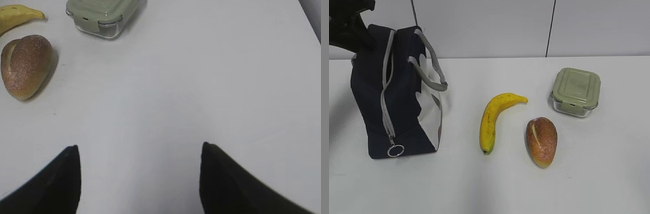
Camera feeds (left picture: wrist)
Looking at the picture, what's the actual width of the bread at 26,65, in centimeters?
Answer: 7.1 centimeters.
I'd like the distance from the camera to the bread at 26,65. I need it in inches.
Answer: 15.0 inches.
